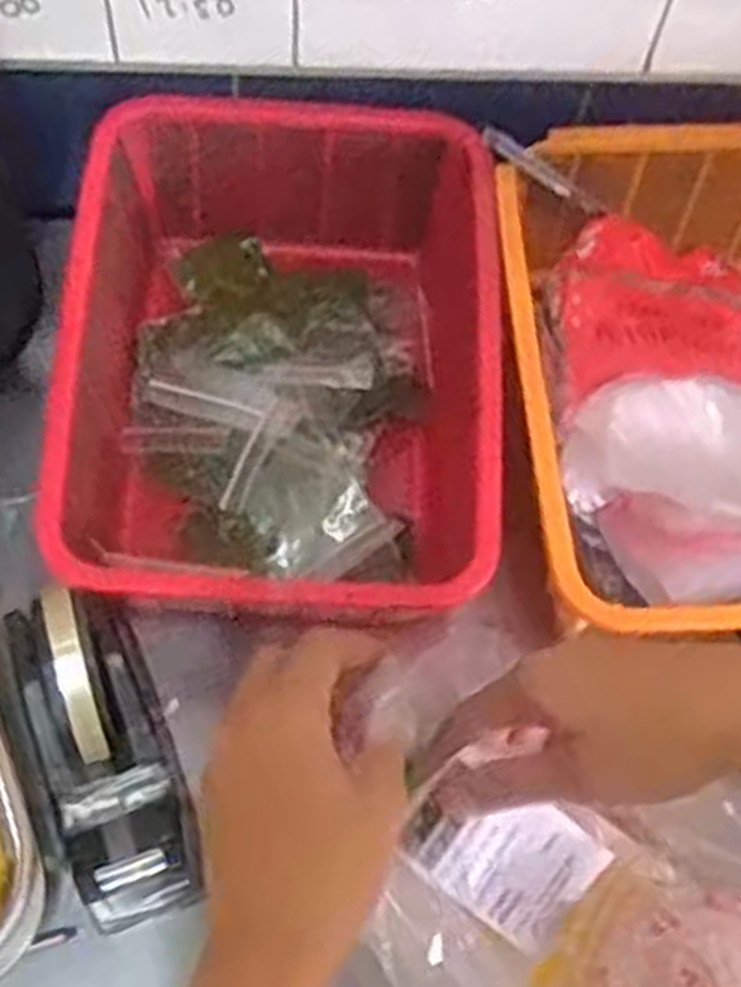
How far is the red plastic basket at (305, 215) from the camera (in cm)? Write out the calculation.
Edge pixels: (261, 98), (261, 615)
Physical span ≈ 28.6 cm
Apparent span = 615 - 98 = 517 px
Focal length ≈ 1170 px
Depth = focal length × physical span / apparent span = 1170 × 28.6 / 517 = 64.7 cm
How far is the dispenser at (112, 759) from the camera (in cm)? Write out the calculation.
Edge pixels: (45, 592), (155, 918)
Physical span ≈ 16.6 cm
Apparent span = √((155 - 45)² + (918 - 592)²) = 344 px
Depth = focal length × physical span / apparent span = 1170 × 16.6 / 344 = 56.5 cm
